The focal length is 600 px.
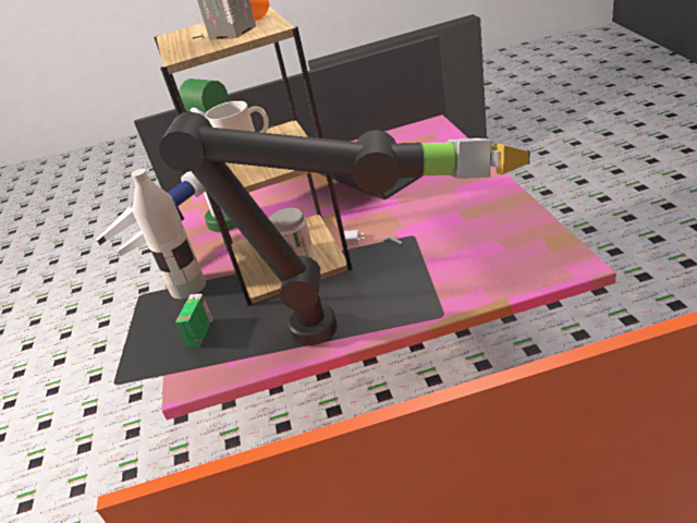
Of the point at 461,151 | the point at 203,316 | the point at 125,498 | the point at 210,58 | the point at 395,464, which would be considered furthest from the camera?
the point at 203,316

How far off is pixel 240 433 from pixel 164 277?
841 millimetres

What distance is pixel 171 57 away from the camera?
104.3 cm

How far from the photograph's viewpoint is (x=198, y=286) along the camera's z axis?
54.26 inches

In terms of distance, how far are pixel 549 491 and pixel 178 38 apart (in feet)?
3.412

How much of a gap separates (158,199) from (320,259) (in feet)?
1.254

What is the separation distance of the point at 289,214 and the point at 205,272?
27.6 cm

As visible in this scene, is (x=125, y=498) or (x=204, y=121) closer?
(x=125, y=498)

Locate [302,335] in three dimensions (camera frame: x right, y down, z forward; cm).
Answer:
(-9.0, 14.2, 115.2)

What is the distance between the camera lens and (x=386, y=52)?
1.770 meters

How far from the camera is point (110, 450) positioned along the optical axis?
2.028 meters

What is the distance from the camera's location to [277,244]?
106.0 cm

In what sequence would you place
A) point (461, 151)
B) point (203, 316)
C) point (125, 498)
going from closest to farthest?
point (125, 498)
point (461, 151)
point (203, 316)

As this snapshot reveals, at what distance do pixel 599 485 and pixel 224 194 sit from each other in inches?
30.07

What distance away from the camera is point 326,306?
3.943ft

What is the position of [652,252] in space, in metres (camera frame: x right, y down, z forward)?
(1.163, -0.036, 2.353)

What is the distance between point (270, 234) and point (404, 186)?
63.1cm

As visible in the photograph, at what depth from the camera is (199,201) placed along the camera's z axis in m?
1.761

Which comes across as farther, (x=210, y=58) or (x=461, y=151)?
(x=210, y=58)

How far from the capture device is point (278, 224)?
51.63 inches

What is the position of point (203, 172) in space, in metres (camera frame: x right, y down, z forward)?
(-0.238, -0.145, 0.967)

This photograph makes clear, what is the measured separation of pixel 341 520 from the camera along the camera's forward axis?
2.825 feet

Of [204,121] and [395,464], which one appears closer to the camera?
[395,464]
